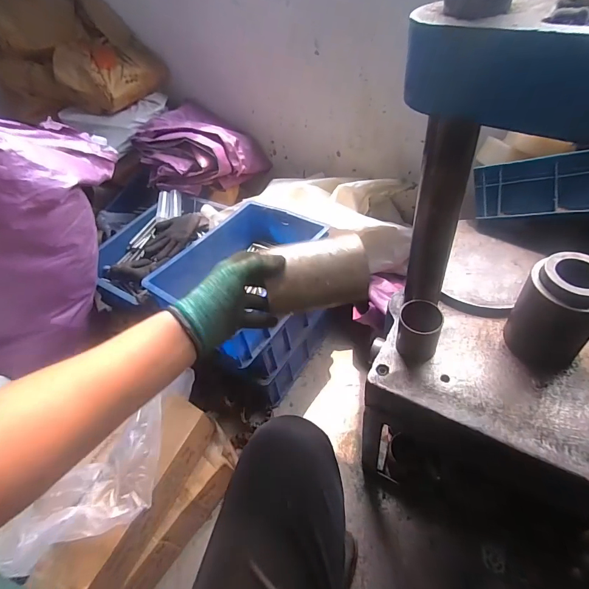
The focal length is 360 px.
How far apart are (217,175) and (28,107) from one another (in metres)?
0.836

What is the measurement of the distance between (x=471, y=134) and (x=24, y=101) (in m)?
1.593

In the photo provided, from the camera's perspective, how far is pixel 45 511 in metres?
0.664

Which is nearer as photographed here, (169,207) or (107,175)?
(107,175)

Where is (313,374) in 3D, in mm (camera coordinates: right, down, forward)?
(63, 241, 1128)

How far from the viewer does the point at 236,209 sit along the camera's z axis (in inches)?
40.50

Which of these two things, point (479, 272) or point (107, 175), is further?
point (107, 175)

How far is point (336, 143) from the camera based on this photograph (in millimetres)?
1190

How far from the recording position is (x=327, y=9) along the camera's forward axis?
0.931 m

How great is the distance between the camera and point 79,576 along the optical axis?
2.205 feet

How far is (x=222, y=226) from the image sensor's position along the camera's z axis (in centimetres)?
99.0

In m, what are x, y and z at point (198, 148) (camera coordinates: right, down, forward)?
(-0.292, -0.457, 1.103)

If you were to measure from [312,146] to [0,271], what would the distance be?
960mm

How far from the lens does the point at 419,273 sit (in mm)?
614

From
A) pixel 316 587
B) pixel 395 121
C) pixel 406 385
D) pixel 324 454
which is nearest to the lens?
pixel 316 587

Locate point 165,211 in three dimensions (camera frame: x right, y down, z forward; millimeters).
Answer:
(-402, -266, 1142)

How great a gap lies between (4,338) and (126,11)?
3.703 ft

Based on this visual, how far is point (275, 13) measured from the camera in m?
1.010

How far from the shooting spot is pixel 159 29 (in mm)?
1211

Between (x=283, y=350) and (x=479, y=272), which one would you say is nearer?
(x=479, y=272)

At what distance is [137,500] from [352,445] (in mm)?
521

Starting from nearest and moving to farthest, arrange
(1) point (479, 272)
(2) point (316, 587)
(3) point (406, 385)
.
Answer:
(2) point (316, 587)
(3) point (406, 385)
(1) point (479, 272)

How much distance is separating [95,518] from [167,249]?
65.2cm
